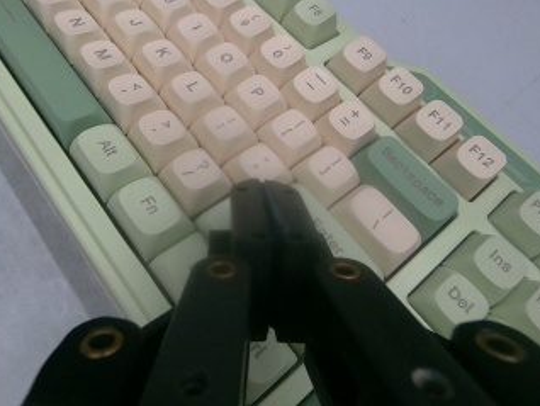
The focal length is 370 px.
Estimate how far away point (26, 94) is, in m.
0.128
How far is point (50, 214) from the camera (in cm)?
13.0
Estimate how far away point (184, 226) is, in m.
0.107
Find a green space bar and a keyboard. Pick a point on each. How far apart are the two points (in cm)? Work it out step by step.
Green space bar: pixel (72, 112), depth ≈ 11.8 cm
Keyboard: pixel (162, 99), depth ≈ 13.1 cm
Gap across the image ≈ 2.8 cm
Depth gap = 13.1 - 11.8 = 1.3 cm
Distance = √(gap across the image² + depth gap²) = √(2.8² + 1.3²) = 3.1 cm
